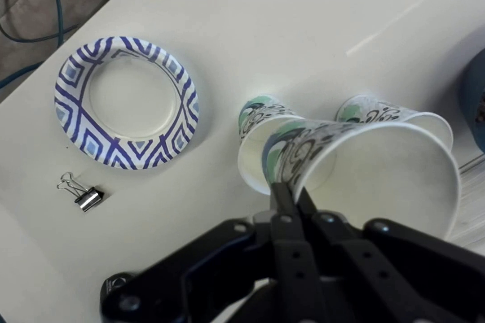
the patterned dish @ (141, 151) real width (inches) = 5.8
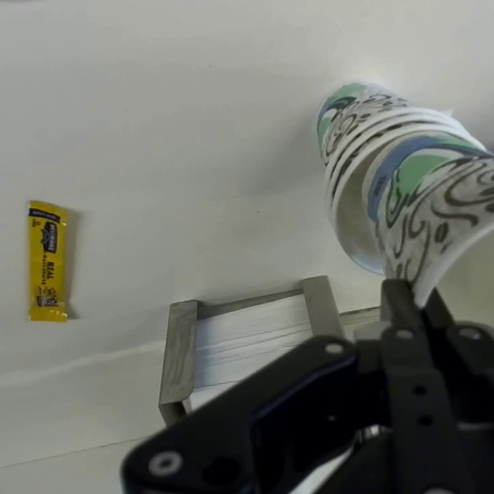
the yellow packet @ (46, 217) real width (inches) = 1.0
